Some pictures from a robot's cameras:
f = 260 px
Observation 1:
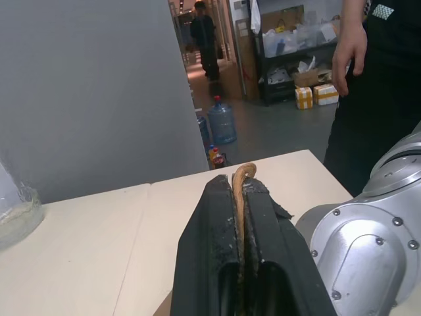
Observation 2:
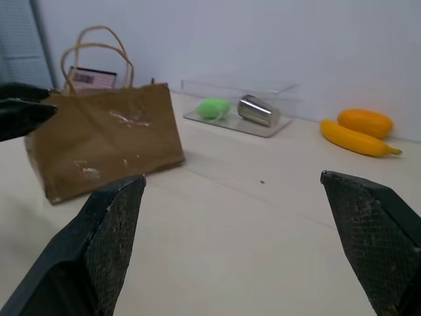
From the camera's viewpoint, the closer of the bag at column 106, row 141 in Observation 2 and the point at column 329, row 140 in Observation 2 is the bag at column 106, row 141 in Observation 2.
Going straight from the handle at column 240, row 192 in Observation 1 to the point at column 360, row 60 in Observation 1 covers 23.3 in.
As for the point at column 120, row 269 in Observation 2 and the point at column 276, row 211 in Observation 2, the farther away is the point at column 276, row 211 in Observation 2.
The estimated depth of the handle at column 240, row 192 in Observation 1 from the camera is 3.2 in.
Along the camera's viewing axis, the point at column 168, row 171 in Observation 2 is 16.9 in out.
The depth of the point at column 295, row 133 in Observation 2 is 23.4 in.
